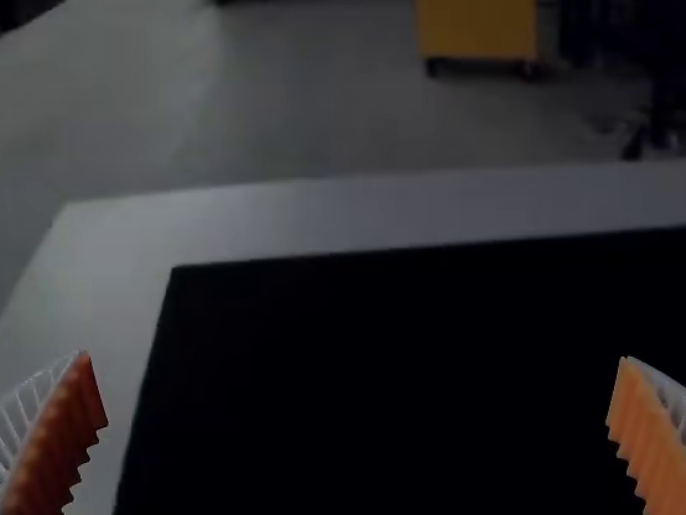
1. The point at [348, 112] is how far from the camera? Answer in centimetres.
Around 336.1 cm
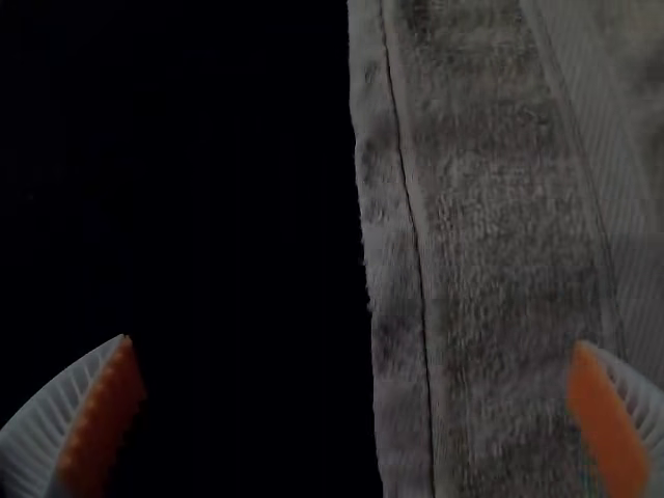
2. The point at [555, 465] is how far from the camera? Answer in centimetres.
Around 13.7 cm
